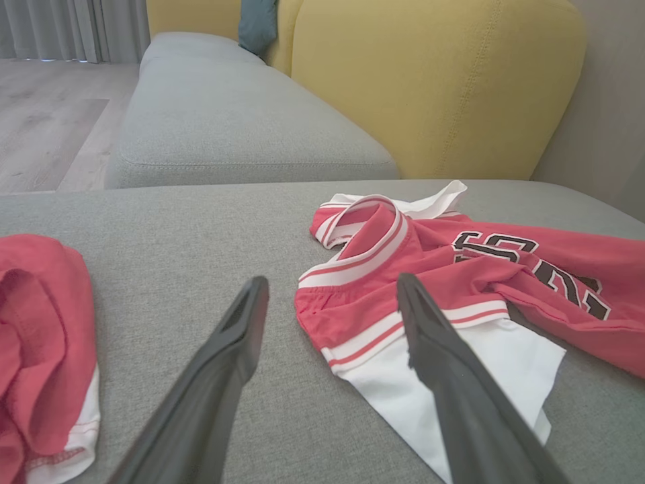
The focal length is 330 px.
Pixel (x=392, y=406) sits 0.181 meters from the camera.
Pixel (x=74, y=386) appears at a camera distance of 0.163 meters.
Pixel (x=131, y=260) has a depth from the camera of 0.260 meters.
